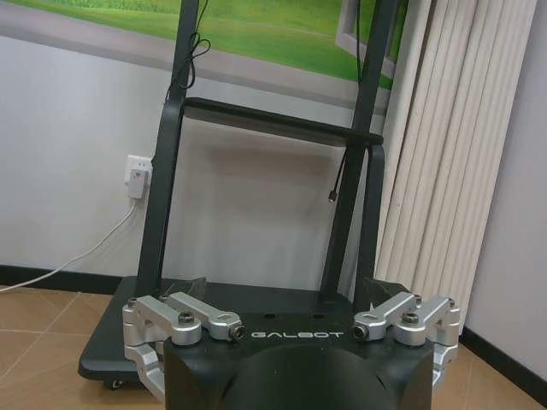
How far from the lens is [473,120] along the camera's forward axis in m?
0.977

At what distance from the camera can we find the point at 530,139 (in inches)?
37.97

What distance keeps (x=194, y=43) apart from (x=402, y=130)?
619mm

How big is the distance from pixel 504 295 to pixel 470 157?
1.384ft

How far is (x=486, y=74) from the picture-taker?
963 mm

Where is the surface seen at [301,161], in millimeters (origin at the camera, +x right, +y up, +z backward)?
(100, 148, -1055)

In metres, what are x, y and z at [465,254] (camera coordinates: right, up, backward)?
(0.614, -0.145, -1.040)

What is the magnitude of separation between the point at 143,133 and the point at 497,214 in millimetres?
1108

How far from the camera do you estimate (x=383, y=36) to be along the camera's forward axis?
3.024 feet

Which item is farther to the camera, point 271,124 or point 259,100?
point 259,100

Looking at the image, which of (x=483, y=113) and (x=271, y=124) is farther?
(x=483, y=113)

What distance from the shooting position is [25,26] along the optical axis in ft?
2.853

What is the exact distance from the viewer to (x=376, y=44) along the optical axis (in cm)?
92.7

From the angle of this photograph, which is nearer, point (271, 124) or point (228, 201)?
point (271, 124)

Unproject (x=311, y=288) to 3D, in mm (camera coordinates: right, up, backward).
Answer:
(143, -272, -1132)

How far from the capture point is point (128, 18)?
2.974ft

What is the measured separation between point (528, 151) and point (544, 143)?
0.048 m

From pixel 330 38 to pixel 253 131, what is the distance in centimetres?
36.7

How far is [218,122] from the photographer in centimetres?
89.3

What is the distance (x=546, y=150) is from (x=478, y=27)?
395 mm

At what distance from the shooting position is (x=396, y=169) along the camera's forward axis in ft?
3.205
